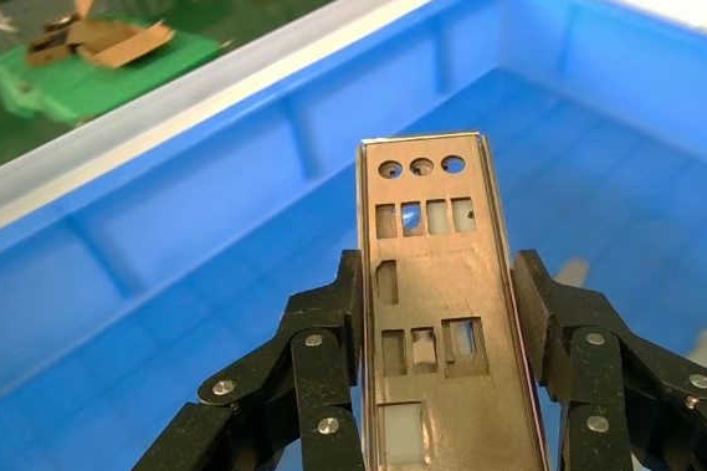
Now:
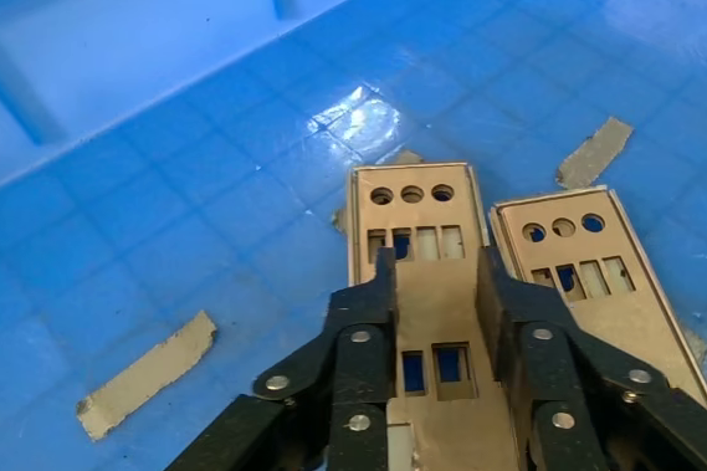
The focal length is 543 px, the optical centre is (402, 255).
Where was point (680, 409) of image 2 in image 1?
on the gripper
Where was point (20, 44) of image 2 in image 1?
[123, 228]
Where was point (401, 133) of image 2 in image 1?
hidden
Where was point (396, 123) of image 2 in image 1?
hidden
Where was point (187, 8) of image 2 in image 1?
[239, 183]
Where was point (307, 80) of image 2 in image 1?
[331, 229]
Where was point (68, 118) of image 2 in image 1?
[150, 274]
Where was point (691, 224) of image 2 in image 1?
hidden
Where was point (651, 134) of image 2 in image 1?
[600, 265]
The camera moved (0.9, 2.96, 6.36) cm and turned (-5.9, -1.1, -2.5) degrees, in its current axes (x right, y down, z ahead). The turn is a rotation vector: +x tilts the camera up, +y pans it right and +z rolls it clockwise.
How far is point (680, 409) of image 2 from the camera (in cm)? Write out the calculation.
Match in image 1: it moves with the camera, so can't triangulate
Estimated depth ≈ 9.6 cm
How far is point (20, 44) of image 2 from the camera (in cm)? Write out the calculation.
Match in image 1: (123, 228)
Lens distortion: small
Without the rotation = (123, 228) rotated by (5.9, 1.1, 2.5) degrees = (136, 160)
Shift in x = 136 - 20 = 116 px
Pixels from centre = 136 - 402 = -266 px
Depth = (focal length * move right - pixels from centre * move ahead) / shift = (543 * 0.9 - (-266) * 6.36) / 116 = (488.7 - (-1691.76)) / 116 = 2180.46 / 116 = 18.8 cm
